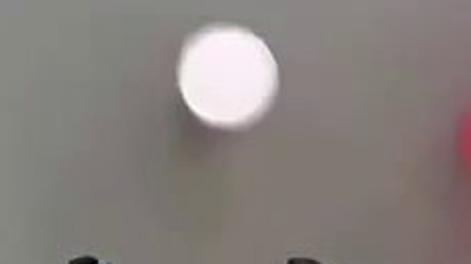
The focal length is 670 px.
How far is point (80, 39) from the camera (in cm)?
24.7
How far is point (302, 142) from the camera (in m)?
0.242
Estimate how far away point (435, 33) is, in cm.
24.0
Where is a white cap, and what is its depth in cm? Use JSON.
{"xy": [230, 76], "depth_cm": 18.2}
